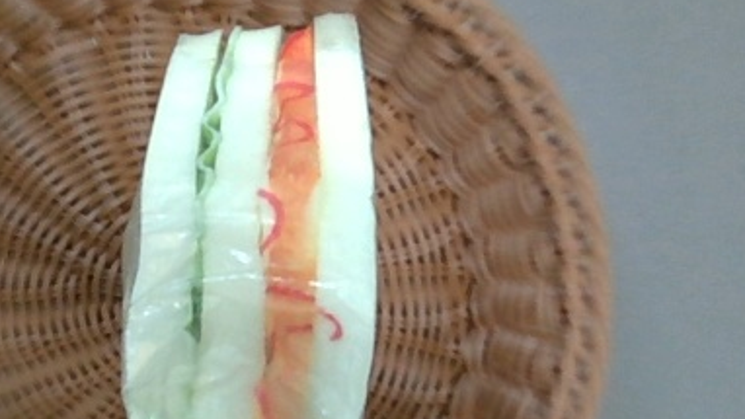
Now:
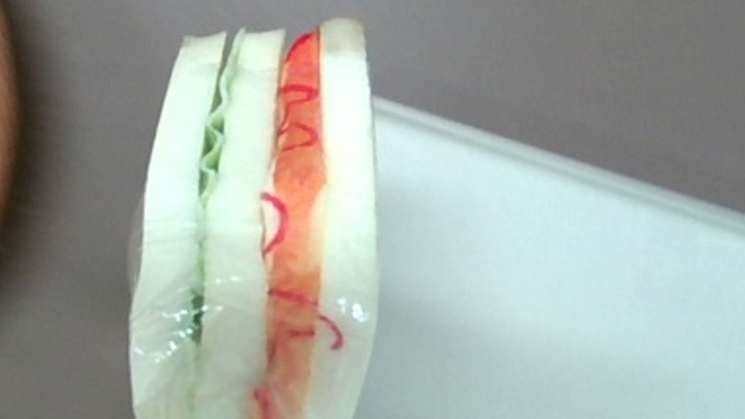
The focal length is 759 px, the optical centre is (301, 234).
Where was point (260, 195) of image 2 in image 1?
moved
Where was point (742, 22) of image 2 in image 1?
out of view
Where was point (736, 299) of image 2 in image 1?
out of view
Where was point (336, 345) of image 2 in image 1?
moved
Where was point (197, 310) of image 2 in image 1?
moved
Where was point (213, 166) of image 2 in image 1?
moved
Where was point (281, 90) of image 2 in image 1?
moved
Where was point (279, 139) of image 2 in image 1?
moved
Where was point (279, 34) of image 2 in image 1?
moved
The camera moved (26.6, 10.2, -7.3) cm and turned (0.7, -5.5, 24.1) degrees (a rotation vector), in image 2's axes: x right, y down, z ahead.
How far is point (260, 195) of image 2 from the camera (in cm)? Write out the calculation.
Match in image 1: it moved, so can't triangulate
Depth: about 15.2 cm
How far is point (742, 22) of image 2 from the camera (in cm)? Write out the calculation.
Match in image 1: out of view, so can't triangulate
Depth: about 36.3 cm
